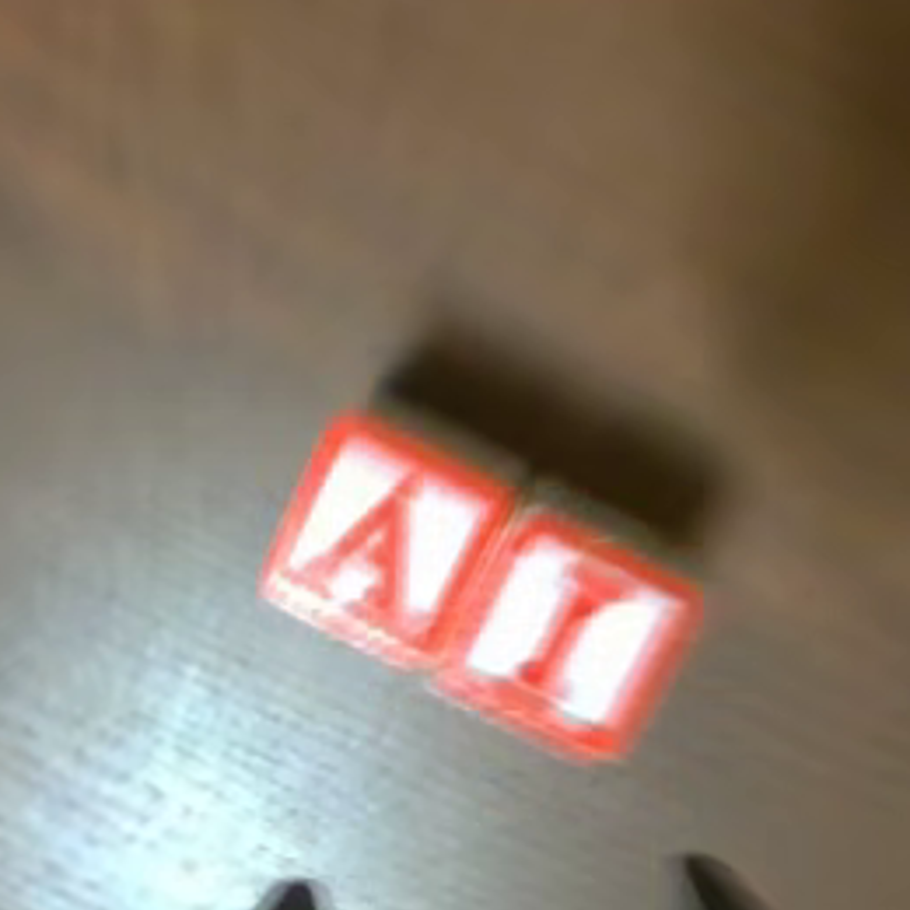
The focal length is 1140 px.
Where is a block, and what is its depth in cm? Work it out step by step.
Location: (397, 516)
Opposite edges: (336, 636), (434, 439)
Apparent size = √((434 - 336)² + (636 - 439)²) = 220 px
Actual size ≈ 3.3 cm
Depth = focal length × actual size / apparent size = 1140 × 3.3 / 220 = 17.1 cm
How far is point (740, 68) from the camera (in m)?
0.175
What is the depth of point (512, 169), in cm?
18.2
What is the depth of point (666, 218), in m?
0.181
